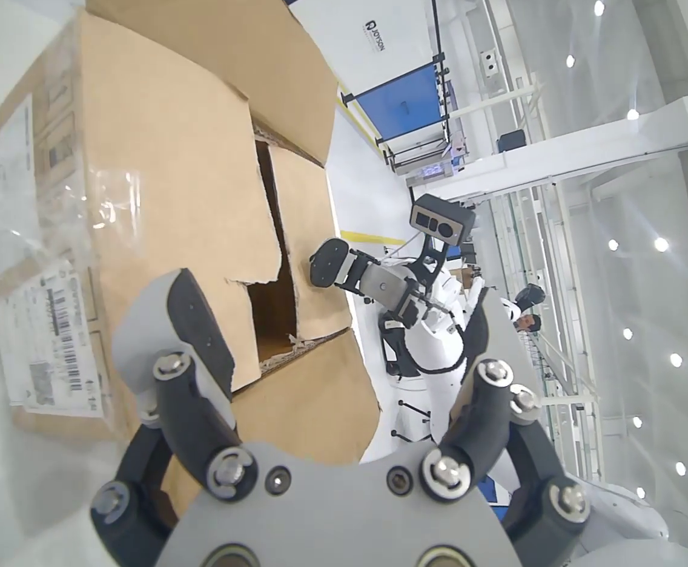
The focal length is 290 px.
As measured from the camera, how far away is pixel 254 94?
0.259 meters

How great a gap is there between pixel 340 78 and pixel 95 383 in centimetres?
335.7

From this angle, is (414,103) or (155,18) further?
(414,103)

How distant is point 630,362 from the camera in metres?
6.299

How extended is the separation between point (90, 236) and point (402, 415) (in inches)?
133.50

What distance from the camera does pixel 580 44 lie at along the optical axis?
5.547 metres

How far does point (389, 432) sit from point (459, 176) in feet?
17.402

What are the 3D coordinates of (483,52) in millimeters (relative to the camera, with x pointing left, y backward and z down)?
(-3151, -6186, -5225)

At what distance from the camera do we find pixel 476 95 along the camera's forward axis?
6395 millimetres

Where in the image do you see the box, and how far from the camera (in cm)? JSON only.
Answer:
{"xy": [158, 169], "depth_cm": 16.7}

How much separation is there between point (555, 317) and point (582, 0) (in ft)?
23.044

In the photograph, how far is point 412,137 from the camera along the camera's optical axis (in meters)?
4.288

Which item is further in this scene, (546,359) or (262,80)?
(546,359)

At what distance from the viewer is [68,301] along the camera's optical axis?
5.66 inches

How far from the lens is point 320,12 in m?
2.008

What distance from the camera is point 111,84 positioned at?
14.6cm

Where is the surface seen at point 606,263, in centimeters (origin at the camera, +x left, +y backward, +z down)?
(-632.9, -673.0, -47.4)

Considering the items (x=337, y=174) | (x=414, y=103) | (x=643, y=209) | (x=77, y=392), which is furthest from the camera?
(x=643, y=209)
